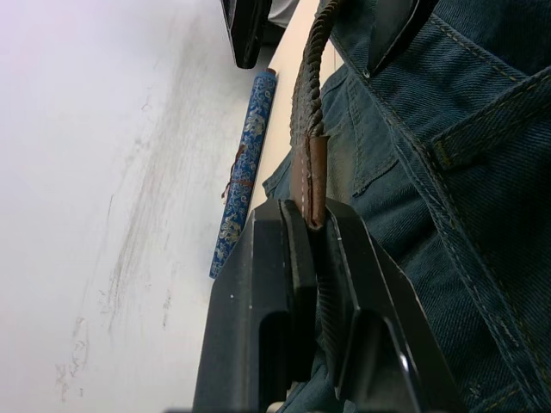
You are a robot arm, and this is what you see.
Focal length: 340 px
(1) The spot at (457,186) closer than 16 cm to the lens? True or false?
Solution: true
(2) At what distance from the camera does the spot at (180,291) appear? Measure in centimeters. Reply in plain English.
Solution: It's about 61.5 cm away.
(3) i need the depth for the spot at (208,87)
Measure in centimeters. Reply in plain English.
Solution: 84.0 cm or so.
(4) Please tell me the depth of the spot at (133,126) as seen from the camera. Measure in centimeters. Reply in plain English.
Solution: 74.1 cm from the camera.
(5) Looking at this photo, what's the depth of the spot at (378,261)? Measure in centimeters. Reply in plain English.
Solution: The depth is 6.7 cm.
(6) Quick one: depth of the spot at (53,399)? Measure in centimeters. Reply in plain English.
Solution: Around 49.6 cm.
(7) How much distance separates the camera from the spot at (195,166)? Measure in centimeters. Reply in plain English.
Solution: I'd estimate 73.9 cm.
(8) How far off is the spot at (378,261) from the spot at (457,186)? Measure in centimeters. Reply in plain English.
Solution: About 6.5 cm.
